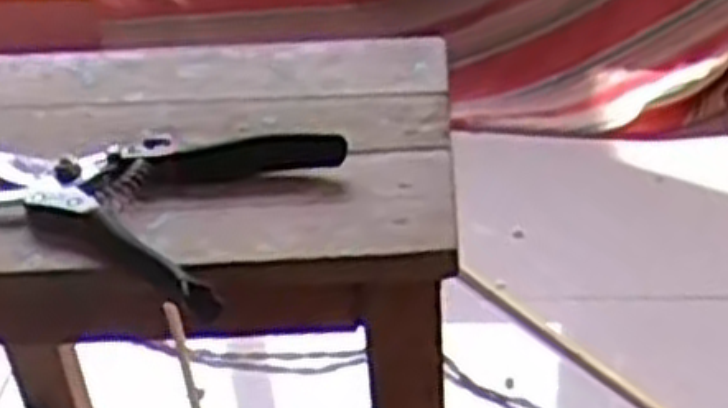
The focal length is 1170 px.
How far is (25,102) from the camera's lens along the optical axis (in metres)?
0.762

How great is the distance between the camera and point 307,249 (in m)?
0.586

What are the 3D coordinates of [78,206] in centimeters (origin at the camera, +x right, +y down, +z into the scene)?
(-14.4, 0.1, 60.3)

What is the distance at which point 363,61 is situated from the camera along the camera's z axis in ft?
2.453

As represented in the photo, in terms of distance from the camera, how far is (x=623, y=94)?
1593 mm

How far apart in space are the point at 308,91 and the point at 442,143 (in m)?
0.109

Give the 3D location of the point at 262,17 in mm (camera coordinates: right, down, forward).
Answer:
(-147, -272, 1724)

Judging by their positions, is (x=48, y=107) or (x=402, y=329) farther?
(x=48, y=107)

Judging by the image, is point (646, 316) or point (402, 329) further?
point (646, 316)

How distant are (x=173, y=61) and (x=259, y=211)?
0.646 ft

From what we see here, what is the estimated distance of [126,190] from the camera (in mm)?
635

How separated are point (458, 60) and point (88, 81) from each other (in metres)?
1.212

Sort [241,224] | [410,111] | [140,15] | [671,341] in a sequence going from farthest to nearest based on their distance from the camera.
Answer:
[140,15] > [671,341] > [410,111] > [241,224]

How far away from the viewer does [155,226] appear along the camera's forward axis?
60.5 centimetres

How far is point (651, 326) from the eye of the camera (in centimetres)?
125.1

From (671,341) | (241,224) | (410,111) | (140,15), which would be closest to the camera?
(241,224)

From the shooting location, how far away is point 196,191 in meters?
0.621

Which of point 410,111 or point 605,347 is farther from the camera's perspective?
point 605,347

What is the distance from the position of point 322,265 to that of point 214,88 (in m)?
0.204

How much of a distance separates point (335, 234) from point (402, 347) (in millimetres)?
75

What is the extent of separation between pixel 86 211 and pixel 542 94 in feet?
3.878

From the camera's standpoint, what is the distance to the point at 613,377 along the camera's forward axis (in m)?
1.141

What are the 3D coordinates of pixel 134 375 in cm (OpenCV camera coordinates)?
(-21.2, 15.9, 109.2)
